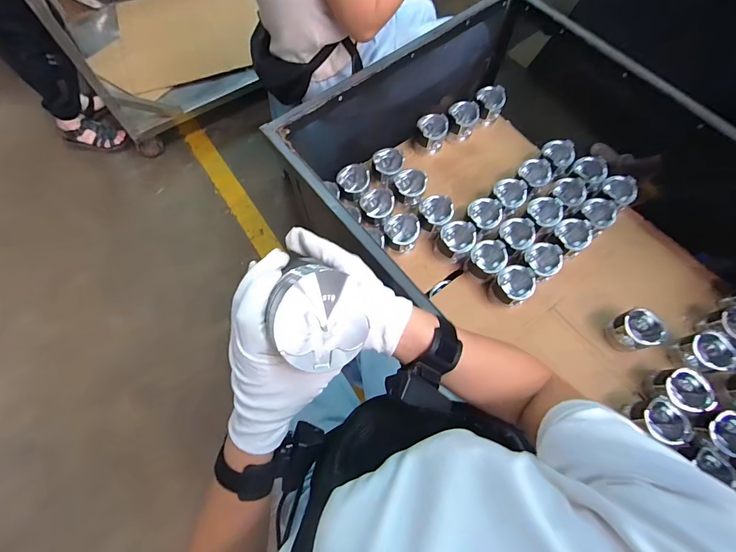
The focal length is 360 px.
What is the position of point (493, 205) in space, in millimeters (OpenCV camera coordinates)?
(304, -171, 872)

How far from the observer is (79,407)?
1100 millimetres

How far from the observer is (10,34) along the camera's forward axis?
108.0 centimetres

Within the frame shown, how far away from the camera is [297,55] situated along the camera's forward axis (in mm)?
799

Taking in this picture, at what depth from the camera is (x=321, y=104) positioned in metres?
0.737

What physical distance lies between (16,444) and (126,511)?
1.257 ft

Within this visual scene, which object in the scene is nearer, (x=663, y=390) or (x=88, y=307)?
(x=663, y=390)

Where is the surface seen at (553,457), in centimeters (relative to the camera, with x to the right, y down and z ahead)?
(14.9, 14.5, 28.8)

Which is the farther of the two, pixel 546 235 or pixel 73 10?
pixel 73 10

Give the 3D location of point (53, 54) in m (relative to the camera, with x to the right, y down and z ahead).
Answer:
(-0.991, -0.698, 1.133)

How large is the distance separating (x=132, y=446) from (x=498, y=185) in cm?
133.8

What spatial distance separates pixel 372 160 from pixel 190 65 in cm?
96.5

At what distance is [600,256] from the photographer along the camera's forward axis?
3.222 ft

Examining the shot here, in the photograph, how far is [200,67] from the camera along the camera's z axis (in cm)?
136.1

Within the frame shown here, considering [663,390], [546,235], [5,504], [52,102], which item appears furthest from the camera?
[52,102]

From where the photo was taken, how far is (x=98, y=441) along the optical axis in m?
1.095

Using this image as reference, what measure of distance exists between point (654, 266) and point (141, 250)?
5.241ft

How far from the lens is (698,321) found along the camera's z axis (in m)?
0.820

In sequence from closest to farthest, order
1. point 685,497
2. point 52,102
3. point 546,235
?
point 685,497
point 546,235
point 52,102

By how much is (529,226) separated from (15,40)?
1593 millimetres

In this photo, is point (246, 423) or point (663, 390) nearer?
point (246, 423)

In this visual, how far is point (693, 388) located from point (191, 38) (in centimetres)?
185.6

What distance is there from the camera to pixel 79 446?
42.25 inches
